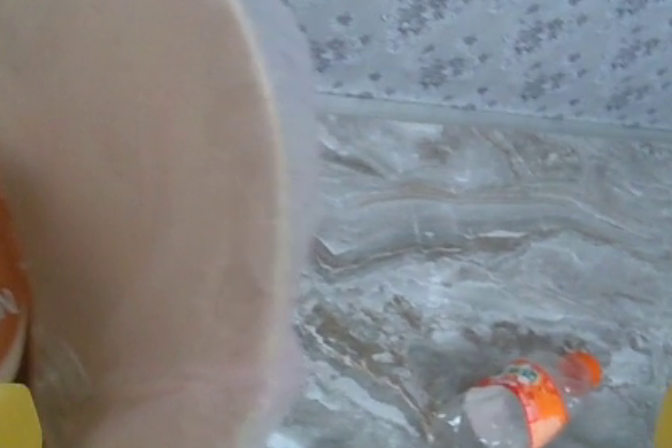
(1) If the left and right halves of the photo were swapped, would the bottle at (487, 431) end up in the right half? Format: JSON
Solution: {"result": "no"}
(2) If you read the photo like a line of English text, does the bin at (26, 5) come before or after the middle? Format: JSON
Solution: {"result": "before"}
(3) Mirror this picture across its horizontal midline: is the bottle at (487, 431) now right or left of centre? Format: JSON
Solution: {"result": "right"}
